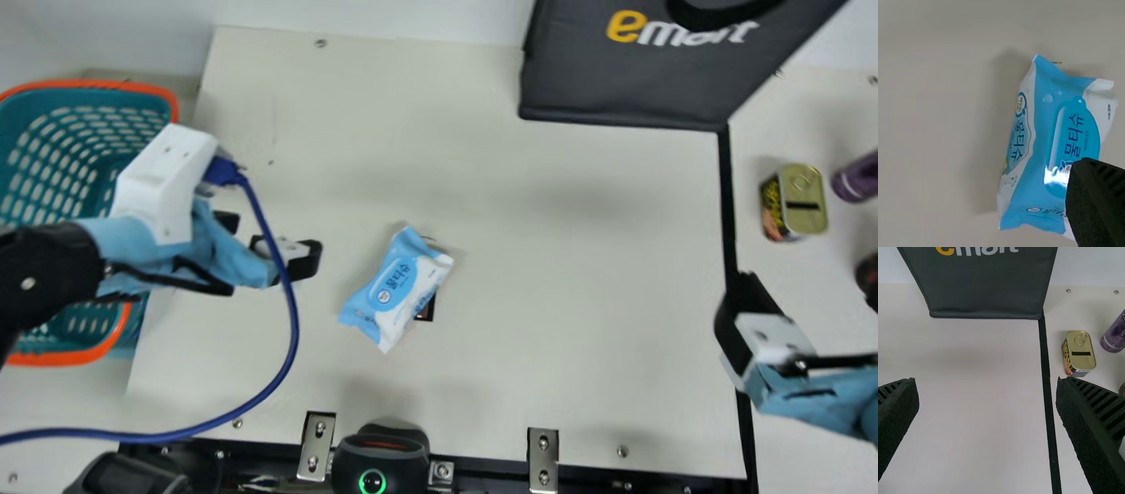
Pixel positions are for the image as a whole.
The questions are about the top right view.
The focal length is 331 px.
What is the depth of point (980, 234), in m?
0.293
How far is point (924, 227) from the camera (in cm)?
28.3
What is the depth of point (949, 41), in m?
0.299
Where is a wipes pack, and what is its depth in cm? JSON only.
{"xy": [1055, 148], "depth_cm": 25.7}
